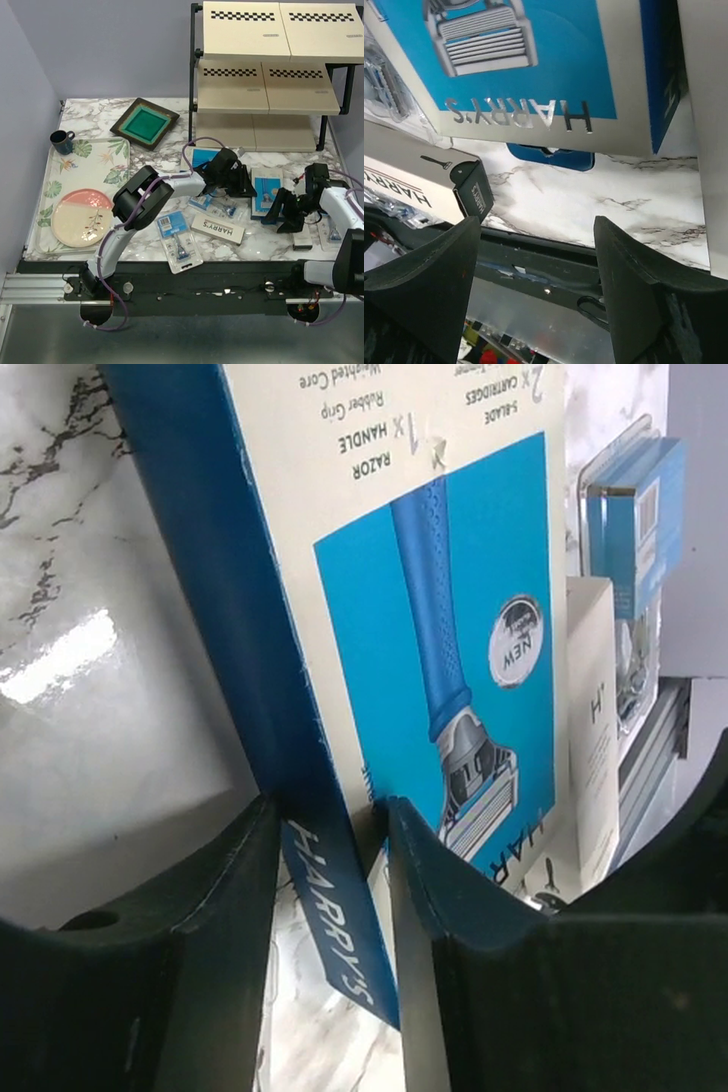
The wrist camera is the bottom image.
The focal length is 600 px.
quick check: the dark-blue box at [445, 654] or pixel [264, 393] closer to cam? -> pixel [264, 393]
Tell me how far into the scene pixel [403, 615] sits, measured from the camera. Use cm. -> 13.3 cm
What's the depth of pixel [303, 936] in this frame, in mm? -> 185 mm
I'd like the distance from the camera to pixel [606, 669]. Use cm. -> 25.5 cm
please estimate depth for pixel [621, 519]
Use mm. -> 286 mm
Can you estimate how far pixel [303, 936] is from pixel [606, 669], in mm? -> 167 mm
